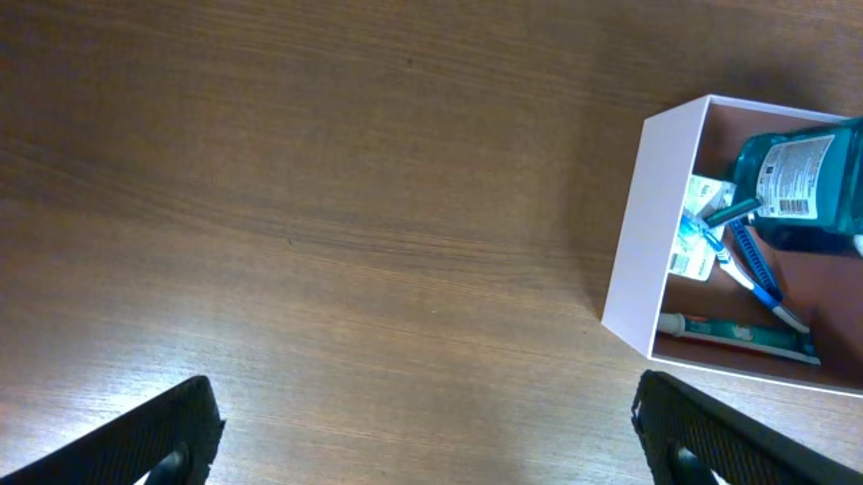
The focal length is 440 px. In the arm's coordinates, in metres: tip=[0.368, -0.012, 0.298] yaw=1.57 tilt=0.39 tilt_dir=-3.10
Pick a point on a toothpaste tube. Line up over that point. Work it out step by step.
Toothpaste tube: pixel (786, 344)
Going straight down, the gripper lands at: (438, 259)
Error right in the image ≈ 0.316 m
Error up in the image ≈ -0.073 m
Image right, in the arm's axes = (cos(yaw), sin(yaw)) = (cos(1.57), sin(1.57)) = (0.001, 1.000)
Image up, in the arm's axes = (-sin(yaw), cos(yaw)) = (-1.000, 0.001)
Move = error right * image right + error up * image up = 0.316 * (0.001, 1.000) + (-0.073) * (-1.000, 0.001) = (0.073, 0.316) m
Goal = tip + move = (0.368, -0.012) + (0.073, 0.316) = (0.441, 0.304) m
Length of the move = sqrt(0.073^2 + 0.316^2) = 0.324 m
Lined up already (within 0.02 m)? 0.324 >= 0.02, so no
